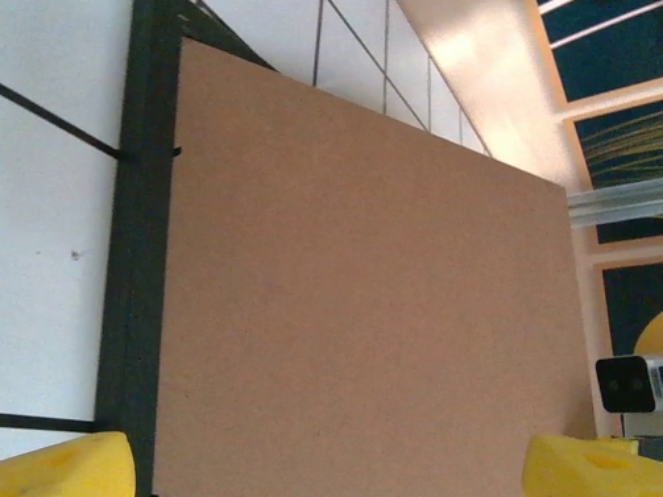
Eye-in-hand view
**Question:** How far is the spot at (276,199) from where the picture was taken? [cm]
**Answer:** It's 24.7 cm away.

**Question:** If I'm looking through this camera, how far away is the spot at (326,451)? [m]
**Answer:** 0.231 m or so.

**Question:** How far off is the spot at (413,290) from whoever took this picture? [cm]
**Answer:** 29.4 cm from the camera.

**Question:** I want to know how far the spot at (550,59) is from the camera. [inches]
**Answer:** That's 22.5 in.

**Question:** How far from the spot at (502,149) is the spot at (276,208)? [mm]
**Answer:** Around 570 mm, point to point.

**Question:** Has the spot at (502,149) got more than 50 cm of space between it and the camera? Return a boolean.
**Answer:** True

